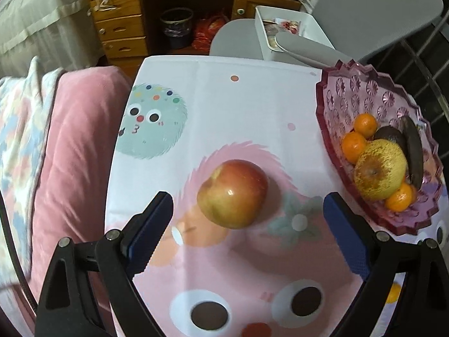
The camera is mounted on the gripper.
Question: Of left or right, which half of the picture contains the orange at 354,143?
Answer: right

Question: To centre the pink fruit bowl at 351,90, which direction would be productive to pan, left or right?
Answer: right

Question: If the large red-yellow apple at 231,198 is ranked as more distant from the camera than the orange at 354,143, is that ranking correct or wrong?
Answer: wrong

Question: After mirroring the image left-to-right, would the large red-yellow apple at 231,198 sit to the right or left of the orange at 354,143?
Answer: right

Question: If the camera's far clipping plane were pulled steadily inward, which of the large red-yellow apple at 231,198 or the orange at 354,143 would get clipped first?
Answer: the orange

